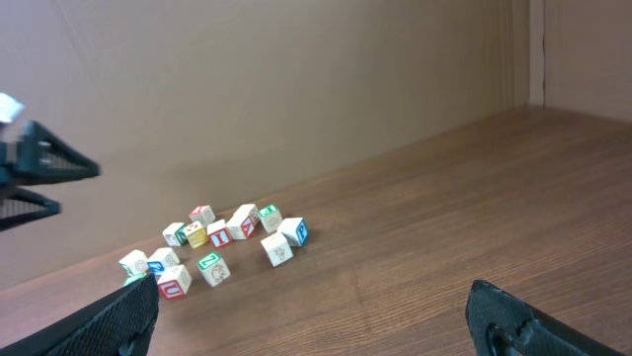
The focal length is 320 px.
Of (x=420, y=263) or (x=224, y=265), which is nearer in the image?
(x=420, y=263)

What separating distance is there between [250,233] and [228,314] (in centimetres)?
16.0

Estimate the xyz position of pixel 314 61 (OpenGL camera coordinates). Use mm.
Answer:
(3, 206, -572)

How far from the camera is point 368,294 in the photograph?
341 millimetres

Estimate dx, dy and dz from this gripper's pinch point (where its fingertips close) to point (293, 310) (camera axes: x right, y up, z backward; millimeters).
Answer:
(-21, -112, -259)

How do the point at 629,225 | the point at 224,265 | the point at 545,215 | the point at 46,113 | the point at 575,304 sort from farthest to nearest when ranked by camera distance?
the point at 46,113
the point at 224,265
the point at 545,215
the point at 629,225
the point at 575,304

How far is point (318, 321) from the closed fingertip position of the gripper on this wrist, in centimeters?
26.0

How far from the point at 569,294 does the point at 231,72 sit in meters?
0.539

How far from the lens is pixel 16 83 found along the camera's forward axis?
0.505m

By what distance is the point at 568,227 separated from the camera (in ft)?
1.120

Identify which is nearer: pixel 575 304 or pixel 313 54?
pixel 575 304

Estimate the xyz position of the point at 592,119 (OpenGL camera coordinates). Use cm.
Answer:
(47.0, 9.8, -53.3)

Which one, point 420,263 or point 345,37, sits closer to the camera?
point 420,263

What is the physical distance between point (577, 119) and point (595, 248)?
345 mm

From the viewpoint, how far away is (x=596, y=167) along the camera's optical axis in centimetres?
41.7

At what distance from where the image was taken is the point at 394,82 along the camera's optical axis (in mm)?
610

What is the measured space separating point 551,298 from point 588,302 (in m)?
0.025

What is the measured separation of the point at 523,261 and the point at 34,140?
0.495m

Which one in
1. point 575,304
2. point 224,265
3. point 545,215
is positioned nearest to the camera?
point 575,304

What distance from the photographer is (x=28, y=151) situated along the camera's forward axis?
0.970ft

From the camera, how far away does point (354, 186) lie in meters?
0.570

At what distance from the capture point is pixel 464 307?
11.63 inches

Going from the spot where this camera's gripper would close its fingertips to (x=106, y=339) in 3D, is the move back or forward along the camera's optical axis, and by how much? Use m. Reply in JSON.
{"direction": "back", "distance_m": 0.023}

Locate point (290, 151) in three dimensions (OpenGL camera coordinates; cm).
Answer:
(-4.2, 4.9, -62.3)

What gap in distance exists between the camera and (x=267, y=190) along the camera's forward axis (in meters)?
0.643

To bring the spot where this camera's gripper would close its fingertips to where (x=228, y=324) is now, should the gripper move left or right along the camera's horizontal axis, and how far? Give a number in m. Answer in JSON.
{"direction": "left", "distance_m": 0.095}

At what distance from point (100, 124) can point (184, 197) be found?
189 millimetres
